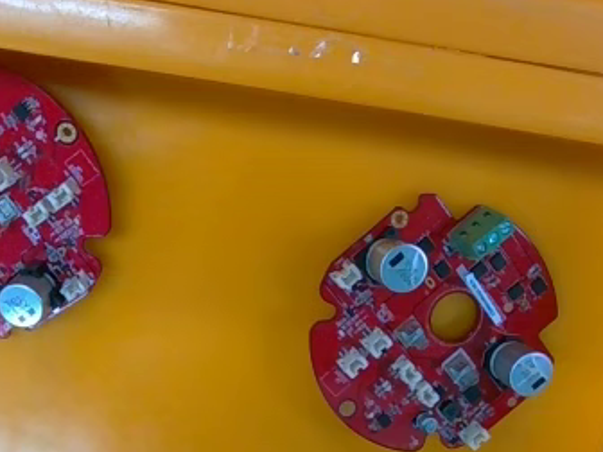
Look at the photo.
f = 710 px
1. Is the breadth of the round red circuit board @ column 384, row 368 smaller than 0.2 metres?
Yep
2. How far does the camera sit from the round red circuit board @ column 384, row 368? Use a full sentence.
Seen from the camera, the round red circuit board @ column 384, row 368 lies at a depth of 0.250 metres.
